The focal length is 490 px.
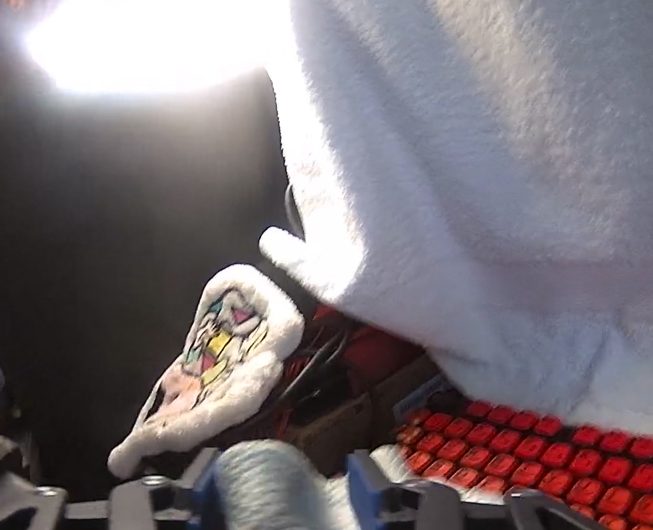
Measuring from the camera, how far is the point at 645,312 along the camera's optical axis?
0.244 m

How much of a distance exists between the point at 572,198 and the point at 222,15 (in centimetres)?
36.5

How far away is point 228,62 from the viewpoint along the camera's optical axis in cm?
44.3

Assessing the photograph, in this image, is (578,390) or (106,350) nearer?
(578,390)

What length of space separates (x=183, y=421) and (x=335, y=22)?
0.262 m

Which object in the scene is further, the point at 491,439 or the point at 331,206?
the point at 331,206

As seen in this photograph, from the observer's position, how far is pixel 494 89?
248 millimetres

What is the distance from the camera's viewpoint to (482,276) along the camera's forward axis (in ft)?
1.037

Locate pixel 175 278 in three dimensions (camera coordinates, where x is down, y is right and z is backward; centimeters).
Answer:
(1.0, -13.1, -41.8)

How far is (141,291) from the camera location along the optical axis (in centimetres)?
40.1

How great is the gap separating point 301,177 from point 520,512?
336 millimetres

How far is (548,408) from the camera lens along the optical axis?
11.26 inches

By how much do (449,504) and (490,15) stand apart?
0.237 m

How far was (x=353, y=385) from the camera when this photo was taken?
33.9 cm

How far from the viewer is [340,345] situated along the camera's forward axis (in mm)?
324

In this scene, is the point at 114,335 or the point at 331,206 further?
the point at 114,335

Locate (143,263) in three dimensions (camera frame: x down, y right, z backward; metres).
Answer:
(-0.005, -0.155, -0.403)
